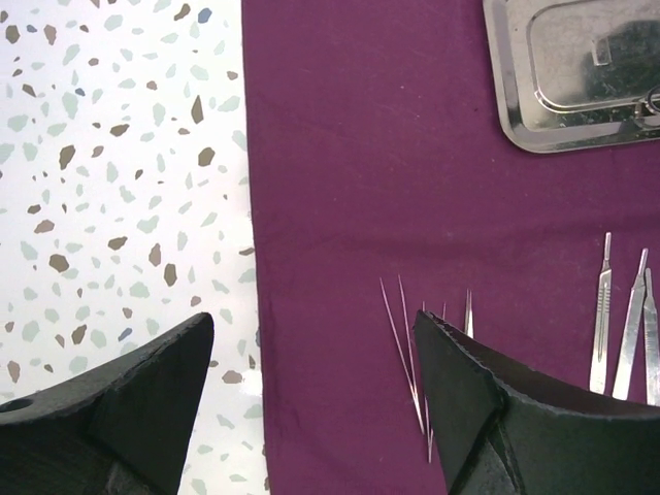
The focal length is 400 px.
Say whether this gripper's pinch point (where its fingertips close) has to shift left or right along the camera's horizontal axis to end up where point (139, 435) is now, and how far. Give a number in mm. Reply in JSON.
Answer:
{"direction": "left", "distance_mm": 36}

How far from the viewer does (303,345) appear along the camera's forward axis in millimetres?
347

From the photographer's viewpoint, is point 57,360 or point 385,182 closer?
point 385,182

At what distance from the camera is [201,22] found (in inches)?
14.70

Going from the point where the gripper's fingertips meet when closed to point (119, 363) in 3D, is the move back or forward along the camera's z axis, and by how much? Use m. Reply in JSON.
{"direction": "back", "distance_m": 0.052}

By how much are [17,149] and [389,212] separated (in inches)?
14.38

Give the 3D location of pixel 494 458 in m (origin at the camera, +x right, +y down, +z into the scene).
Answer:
(0.031, 0.041, 0.079)

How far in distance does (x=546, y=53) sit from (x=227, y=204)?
305mm

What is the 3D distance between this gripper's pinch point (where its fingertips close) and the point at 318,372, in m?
0.212

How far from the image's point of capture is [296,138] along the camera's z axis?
0.357 meters

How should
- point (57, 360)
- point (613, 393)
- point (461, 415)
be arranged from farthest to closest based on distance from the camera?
1. point (57, 360)
2. point (613, 393)
3. point (461, 415)

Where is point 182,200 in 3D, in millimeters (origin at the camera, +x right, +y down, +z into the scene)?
(-142, -46, 366)

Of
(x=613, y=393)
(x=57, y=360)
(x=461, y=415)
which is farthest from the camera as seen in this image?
(x=57, y=360)

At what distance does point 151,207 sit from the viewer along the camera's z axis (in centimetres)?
36.9

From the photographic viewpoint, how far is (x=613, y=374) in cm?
32.0

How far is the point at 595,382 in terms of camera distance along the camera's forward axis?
0.321 m

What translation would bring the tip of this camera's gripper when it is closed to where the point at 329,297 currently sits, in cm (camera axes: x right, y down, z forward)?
(0.2, 1.6, 19.8)

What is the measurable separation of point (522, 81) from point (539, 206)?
0.107 meters

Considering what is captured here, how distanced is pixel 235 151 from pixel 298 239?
0.328 feet

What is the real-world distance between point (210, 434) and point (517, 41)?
43.3 cm

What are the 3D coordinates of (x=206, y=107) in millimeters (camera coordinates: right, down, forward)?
(-120, -132, 368)

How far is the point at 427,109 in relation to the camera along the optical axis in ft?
1.137

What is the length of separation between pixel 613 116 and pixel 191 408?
0.378m

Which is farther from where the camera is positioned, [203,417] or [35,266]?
[35,266]

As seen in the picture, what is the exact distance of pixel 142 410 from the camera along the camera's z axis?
0.298ft

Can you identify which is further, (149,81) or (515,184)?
(149,81)

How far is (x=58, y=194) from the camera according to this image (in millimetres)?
380
